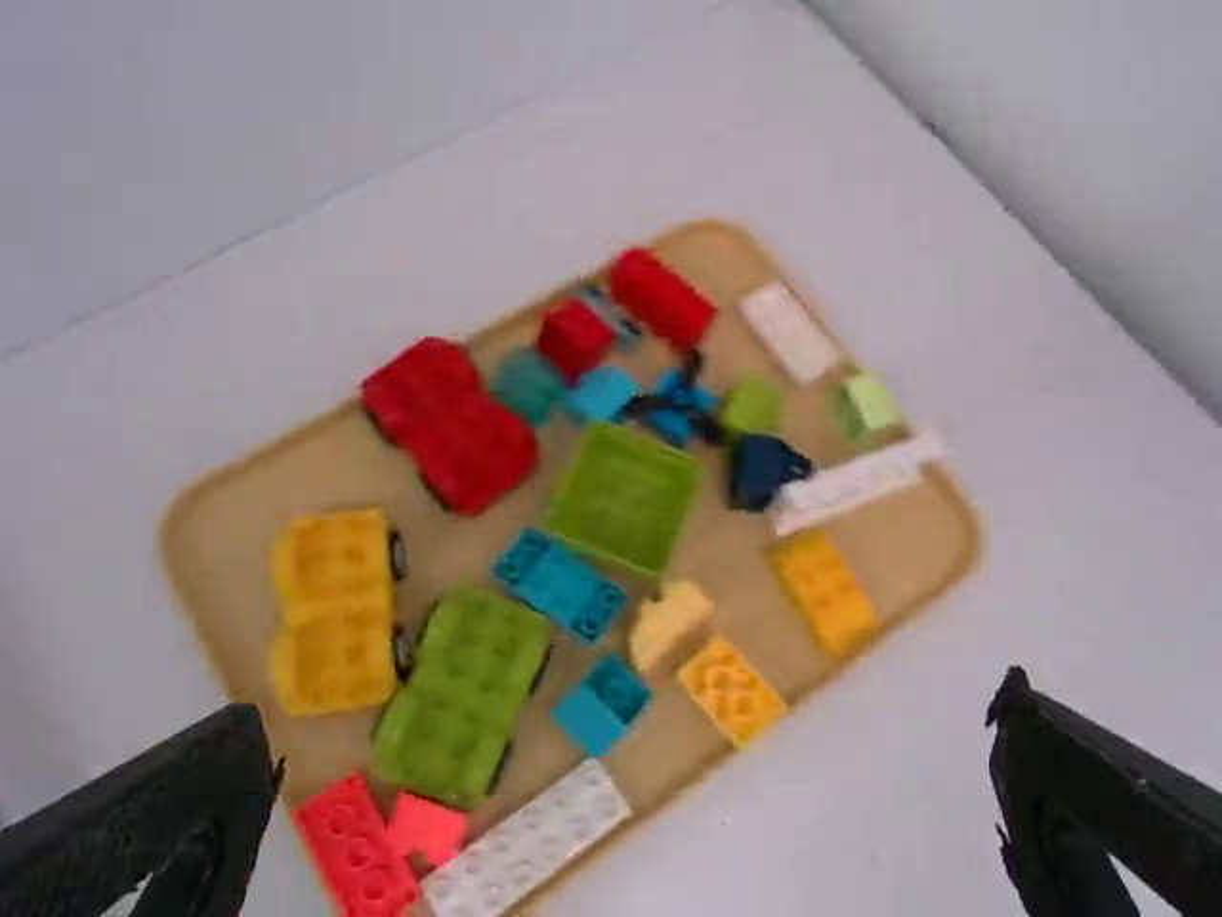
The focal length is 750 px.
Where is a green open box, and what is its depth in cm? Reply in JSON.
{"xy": [625, 497], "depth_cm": 38.7}
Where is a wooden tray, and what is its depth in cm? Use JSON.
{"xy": [220, 486], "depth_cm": 39.2}
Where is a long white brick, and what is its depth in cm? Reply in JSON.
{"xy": [529, 839], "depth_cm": 34.2}
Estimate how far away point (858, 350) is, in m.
0.461
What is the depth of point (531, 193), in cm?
47.9
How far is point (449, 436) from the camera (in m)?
0.388
